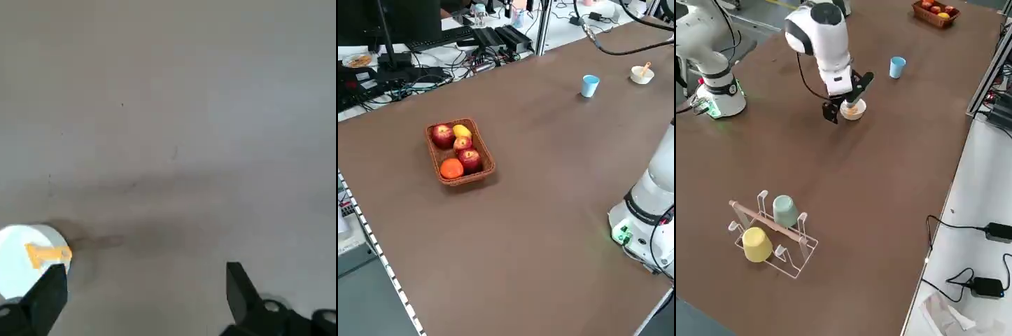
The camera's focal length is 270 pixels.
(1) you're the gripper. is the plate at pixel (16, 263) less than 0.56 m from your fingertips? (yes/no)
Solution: yes
